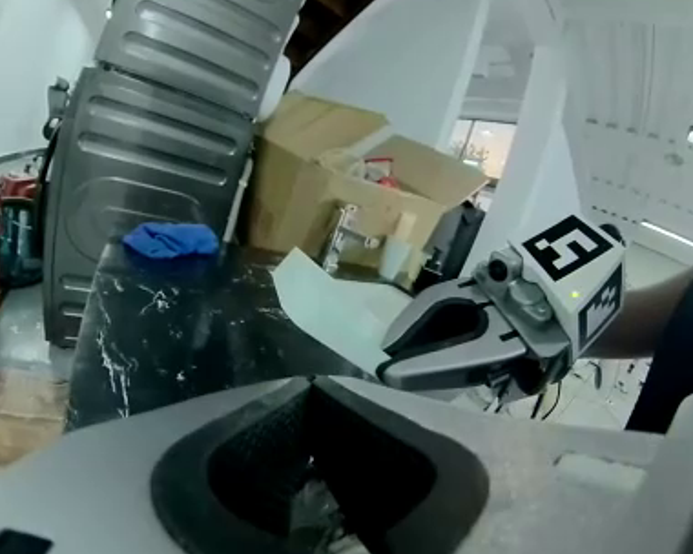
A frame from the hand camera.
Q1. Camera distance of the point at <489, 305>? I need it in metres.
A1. 0.221m

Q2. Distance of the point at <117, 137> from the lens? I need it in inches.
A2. 19.1in

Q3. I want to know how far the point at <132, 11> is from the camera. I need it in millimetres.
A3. 347mm

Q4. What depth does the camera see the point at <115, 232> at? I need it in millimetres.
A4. 587mm

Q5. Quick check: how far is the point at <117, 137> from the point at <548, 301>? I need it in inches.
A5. 33.4in

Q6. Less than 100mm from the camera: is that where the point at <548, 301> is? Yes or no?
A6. No

